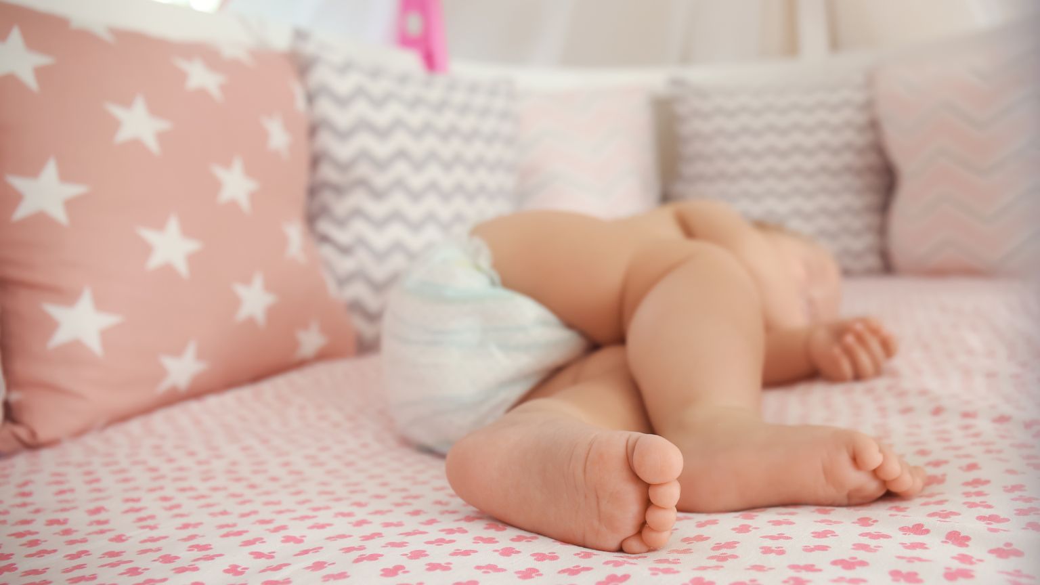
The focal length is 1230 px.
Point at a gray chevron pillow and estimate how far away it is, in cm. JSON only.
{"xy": [397, 168], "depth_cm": 141.5}
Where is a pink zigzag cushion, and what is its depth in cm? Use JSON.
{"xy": [588, 152], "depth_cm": 170.9}
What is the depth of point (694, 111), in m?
1.802
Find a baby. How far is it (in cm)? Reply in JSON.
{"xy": [630, 372], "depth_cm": 88.7}
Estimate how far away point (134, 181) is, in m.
1.041
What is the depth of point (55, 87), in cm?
99.6
